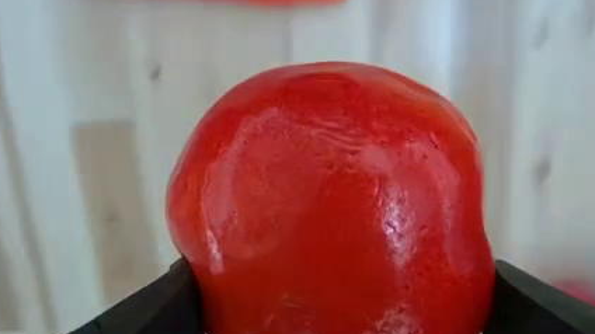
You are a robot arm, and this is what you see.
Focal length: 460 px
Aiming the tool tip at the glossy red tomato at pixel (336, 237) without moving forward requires 0 cm to the left and 2 cm up.
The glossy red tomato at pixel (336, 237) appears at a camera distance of 8 cm.
